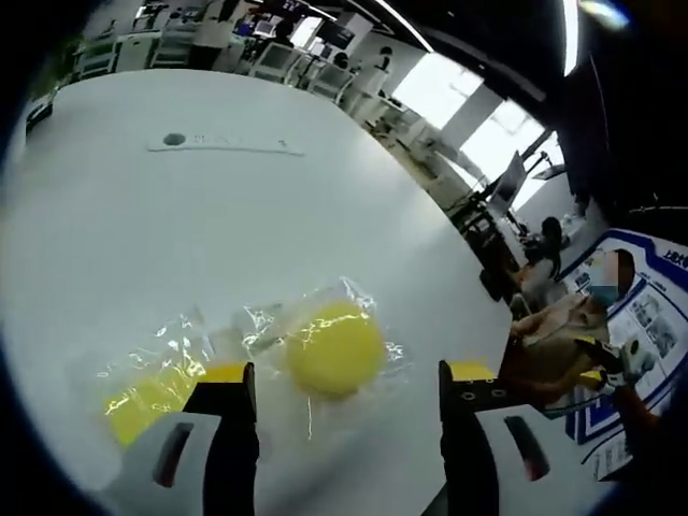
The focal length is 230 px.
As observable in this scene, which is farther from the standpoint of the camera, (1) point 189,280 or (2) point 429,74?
(2) point 429,74

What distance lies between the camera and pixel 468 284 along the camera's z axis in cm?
46.6

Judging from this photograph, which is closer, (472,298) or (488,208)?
(472,298)

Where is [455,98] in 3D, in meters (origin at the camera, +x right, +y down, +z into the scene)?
(2.279, -3.404, 3.561)

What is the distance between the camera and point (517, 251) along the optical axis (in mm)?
663

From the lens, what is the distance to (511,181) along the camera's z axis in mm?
648

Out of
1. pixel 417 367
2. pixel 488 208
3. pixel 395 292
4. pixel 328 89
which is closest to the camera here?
pixel 417 367

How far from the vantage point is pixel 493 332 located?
0.417 metres

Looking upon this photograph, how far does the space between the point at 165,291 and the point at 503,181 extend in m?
0.880

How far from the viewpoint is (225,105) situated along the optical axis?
38.0 centimetres

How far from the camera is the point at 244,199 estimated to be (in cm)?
25.9

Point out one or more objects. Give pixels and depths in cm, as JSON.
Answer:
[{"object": "rounder block", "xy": [335, 349], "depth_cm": 17.0}, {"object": "white table", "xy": [161, 237], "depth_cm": 16.8}]

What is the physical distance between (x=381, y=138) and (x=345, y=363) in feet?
15.185

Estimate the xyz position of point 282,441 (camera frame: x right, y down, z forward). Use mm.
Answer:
(-52, 144, 130)

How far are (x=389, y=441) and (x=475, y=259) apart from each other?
1.888ft

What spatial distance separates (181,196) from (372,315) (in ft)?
0.883

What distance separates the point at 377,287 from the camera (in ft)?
0.972

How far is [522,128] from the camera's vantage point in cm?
290.9
